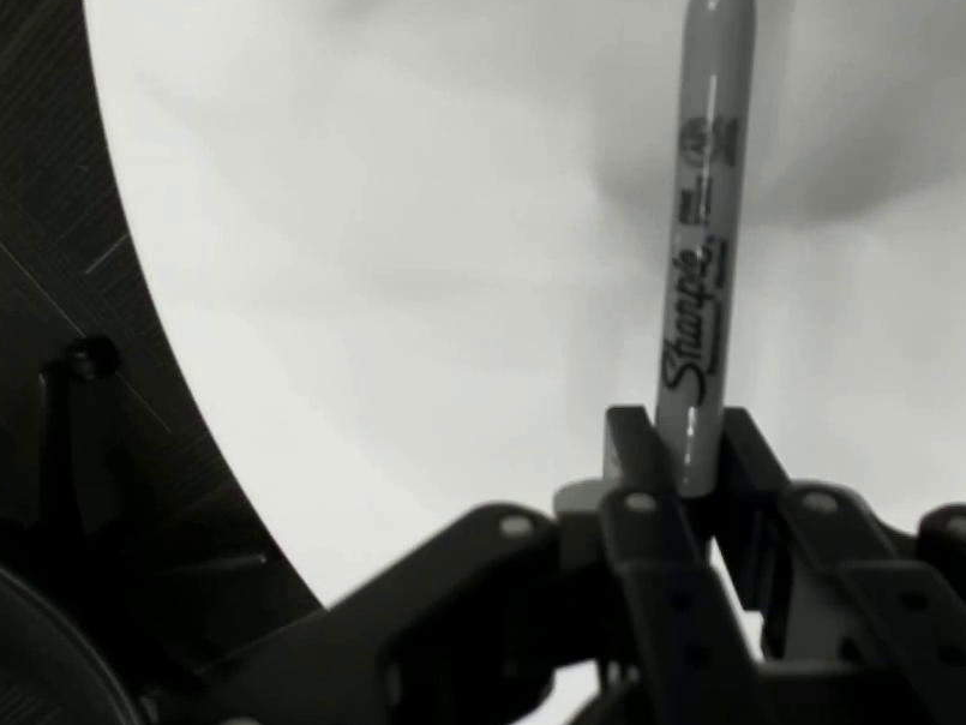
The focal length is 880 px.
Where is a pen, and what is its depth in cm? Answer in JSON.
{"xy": [706, 223], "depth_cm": 14.6}
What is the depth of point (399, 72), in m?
0.218
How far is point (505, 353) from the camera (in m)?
0.242
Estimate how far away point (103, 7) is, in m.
0.228
